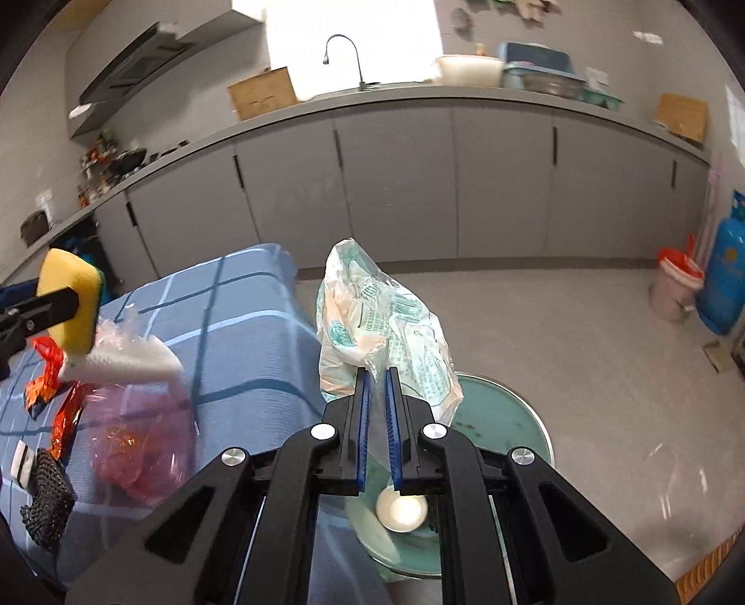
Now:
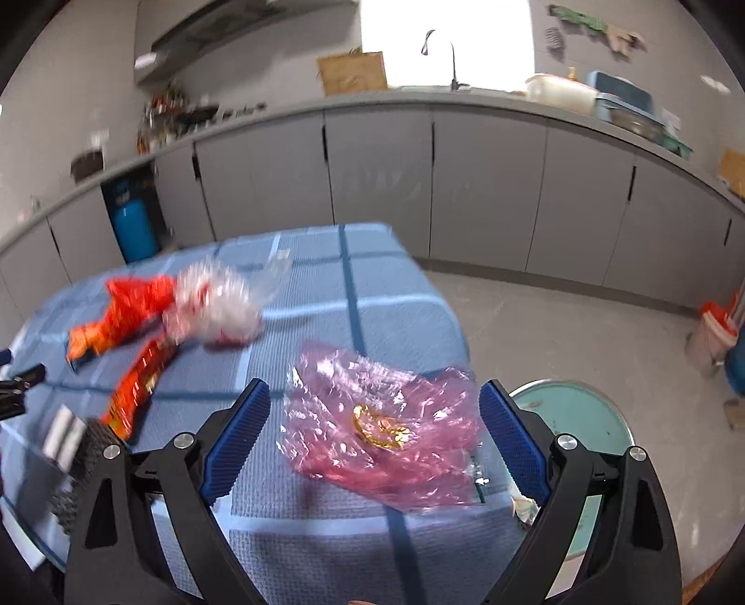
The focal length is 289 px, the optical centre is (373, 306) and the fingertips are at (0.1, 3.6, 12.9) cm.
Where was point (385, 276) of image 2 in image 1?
[242, 297]
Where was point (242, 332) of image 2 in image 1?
[124, 370]
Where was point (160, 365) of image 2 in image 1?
[80, 402]
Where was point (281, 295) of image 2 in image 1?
[161, 331]
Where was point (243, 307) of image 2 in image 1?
[118, 352]
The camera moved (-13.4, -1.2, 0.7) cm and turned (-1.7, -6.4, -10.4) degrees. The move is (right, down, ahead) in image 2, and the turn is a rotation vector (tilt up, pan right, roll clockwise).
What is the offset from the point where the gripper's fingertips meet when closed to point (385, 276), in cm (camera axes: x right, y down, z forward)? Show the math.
Match in image 1: (242, 297)
Lens distortion: too large to triangulate
Depth by eye ~ 33.9 cm
Right of the camera = (x - centre x) * depth / focal length = (385 - 373) * 33.9 / 289 = 1.4 cm
Down from the camera = (y - centre y) * depth / focal length = (276 - 306) * 33.9 / 289 = -3.5 cm
Offset = (right, down, depth) - fingertips = (1.4, -3.5, 33.9) - (0.1, 3.6, 12.9) = (1.3, -7.1, 21.0) cm
Between the fingers? no
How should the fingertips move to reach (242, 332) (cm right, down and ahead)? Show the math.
Match in image 1: (124, 370)
Lens distortion: too large to triangulate
Depth by eye ~ 24.5 cm
Right of the camera ~ -12.0 cm
Down from the camera ~ 2.5 cm
Offset = (right, down, depth) - fingertips = (-12.0, 2.5, 24.5) - (0.1, 3.6, 12.9) = (-12.1, -1.1, 11.6) cm
Between the fingers? no
